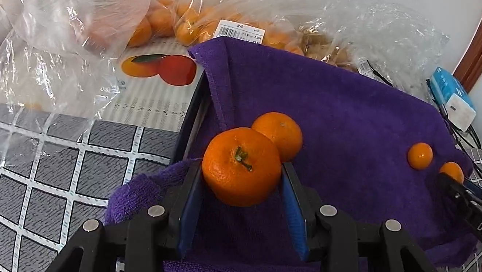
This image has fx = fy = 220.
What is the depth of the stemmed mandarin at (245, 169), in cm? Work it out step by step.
True size ≈ 3.9 cm
Edges: (207, 146), (275, 187)
Size in the image = √((275 − 207)² + (187 − 146)²) = 79 px
Distance = focal length × true size ÷ size in the image = 220 × 3.9 ÷ 79 = 10.9 cm
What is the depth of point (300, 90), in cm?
23.5
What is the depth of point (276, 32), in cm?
26.7
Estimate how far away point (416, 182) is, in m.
0.180
